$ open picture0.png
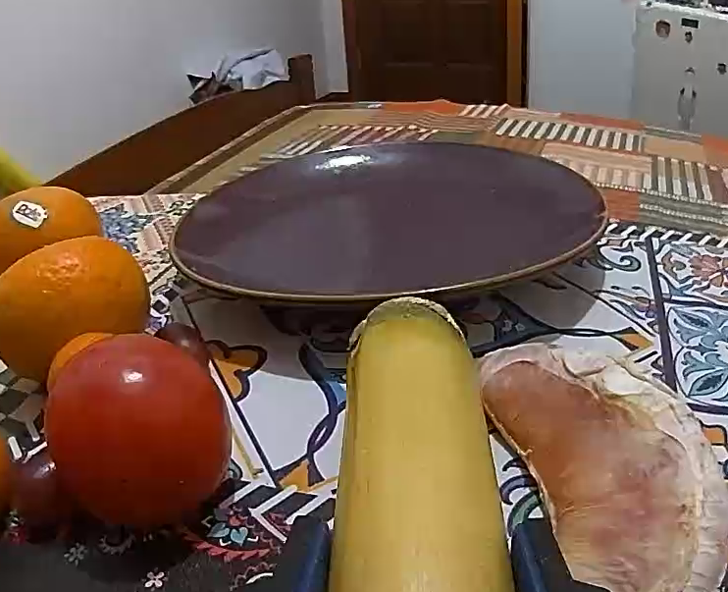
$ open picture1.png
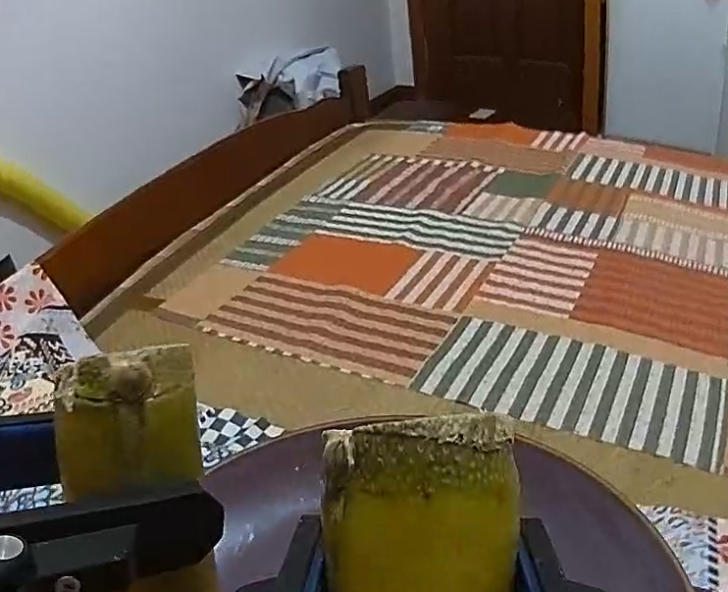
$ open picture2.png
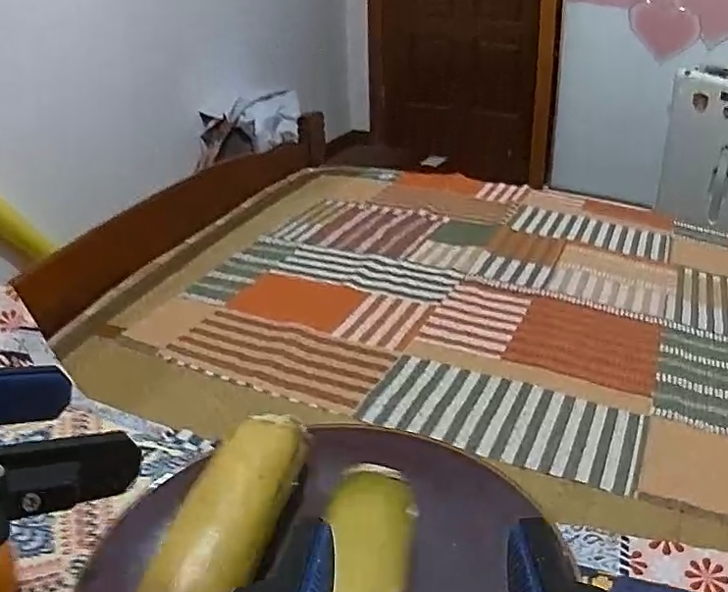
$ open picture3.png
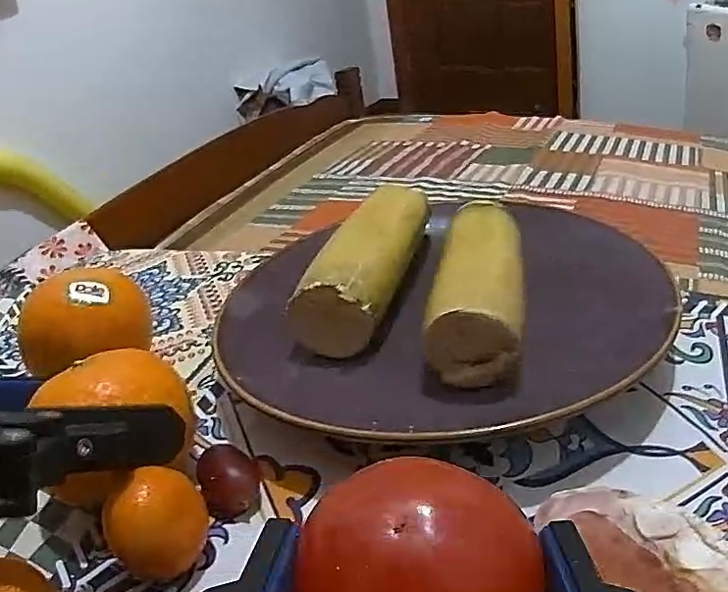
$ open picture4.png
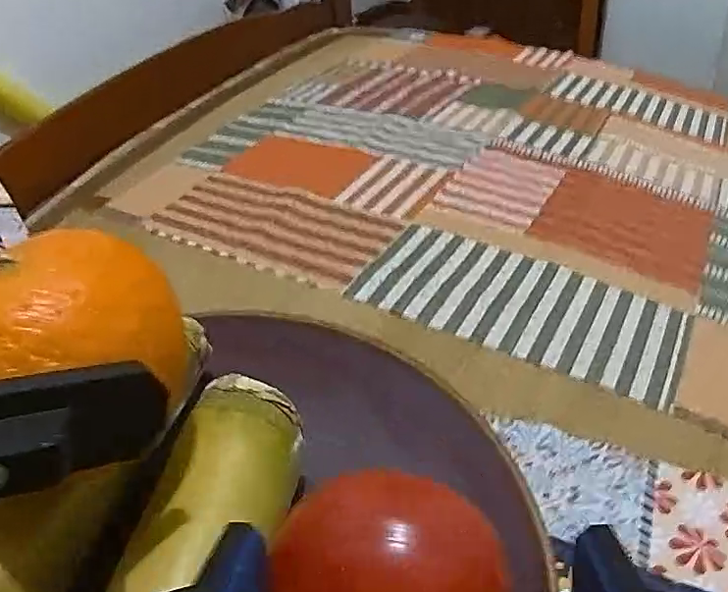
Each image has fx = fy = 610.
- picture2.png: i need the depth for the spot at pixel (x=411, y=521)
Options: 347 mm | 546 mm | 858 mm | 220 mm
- 220 mm
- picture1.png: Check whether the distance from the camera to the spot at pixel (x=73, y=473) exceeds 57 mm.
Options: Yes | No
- Yes
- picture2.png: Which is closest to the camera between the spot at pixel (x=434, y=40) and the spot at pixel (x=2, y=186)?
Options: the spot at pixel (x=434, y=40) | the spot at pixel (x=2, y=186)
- the spot at pixel (x=2, y=186)
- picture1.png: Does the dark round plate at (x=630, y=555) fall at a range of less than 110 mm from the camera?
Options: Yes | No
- No
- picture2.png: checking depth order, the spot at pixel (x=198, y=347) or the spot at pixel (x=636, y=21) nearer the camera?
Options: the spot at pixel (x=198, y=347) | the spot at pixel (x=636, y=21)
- the spot at pixel (x=198, y=347)
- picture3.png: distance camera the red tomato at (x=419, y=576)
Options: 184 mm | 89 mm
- 89 mm
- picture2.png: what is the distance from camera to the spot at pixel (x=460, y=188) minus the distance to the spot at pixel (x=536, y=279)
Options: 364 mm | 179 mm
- 364 mm
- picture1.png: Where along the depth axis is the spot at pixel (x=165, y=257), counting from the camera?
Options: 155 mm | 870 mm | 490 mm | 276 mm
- 870 mm
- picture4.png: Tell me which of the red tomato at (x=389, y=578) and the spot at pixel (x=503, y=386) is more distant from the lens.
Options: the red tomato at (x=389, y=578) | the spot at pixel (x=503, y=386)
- the spot at pixel (x=503, y=386)
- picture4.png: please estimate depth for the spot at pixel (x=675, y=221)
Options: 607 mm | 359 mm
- 607 mm
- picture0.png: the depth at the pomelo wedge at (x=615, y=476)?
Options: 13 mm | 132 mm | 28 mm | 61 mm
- 132 mm
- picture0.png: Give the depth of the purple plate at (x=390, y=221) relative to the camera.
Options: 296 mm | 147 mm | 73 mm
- 296 mm
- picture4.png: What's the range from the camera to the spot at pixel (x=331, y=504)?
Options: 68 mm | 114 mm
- 114 mm
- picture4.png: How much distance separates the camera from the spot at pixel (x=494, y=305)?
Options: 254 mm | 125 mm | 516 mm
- 516 mm
